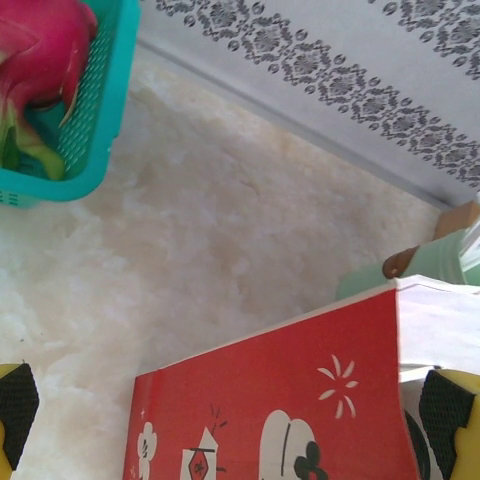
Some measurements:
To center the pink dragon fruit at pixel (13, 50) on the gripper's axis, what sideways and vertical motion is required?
Left: 15.6 cm / up: 7.4 cm.
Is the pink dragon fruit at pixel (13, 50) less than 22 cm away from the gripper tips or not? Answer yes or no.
No.
